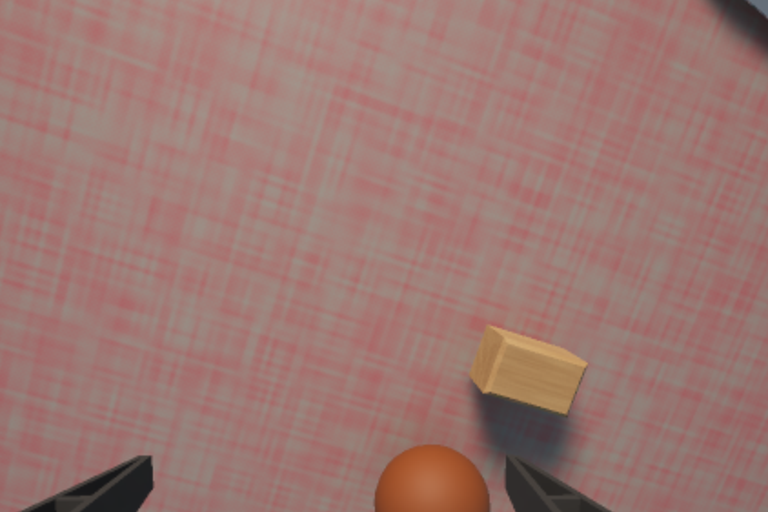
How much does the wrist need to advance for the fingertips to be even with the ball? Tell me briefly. 2.0 centimetres from the fingertips.
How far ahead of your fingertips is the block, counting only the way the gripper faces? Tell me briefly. Roughly 3.5 centimetres.
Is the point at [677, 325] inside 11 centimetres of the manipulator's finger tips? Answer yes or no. No
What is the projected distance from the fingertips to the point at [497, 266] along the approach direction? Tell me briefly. About 5.7 centimetres.
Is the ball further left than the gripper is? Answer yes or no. No
